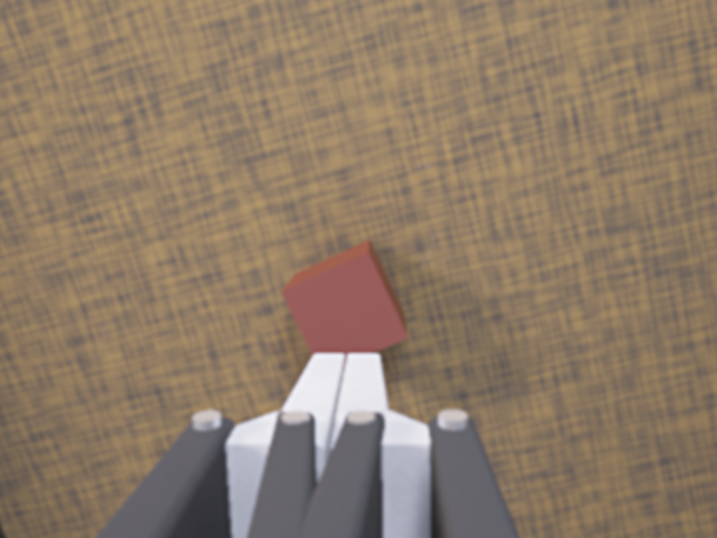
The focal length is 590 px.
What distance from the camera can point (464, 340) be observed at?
36.9 cm

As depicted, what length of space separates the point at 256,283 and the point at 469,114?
164 millimetres

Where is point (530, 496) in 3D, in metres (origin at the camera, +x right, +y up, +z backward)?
(0.113, -0.150, -0.386)

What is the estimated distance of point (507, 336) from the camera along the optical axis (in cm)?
36.7

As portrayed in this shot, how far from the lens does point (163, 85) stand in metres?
0.35

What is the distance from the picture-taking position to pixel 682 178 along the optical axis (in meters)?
0.35

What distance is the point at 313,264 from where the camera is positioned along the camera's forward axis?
1.193 feet

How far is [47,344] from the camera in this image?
1.247 ft

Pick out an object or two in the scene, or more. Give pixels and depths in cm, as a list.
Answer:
- cube (346,304): 31.4 cm

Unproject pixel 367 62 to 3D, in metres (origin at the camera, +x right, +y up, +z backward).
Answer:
(0.005, 0.120, -0.341)

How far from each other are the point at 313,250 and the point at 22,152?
0.19 meters

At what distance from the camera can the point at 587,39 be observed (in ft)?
1.10

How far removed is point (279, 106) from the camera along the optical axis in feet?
1.14
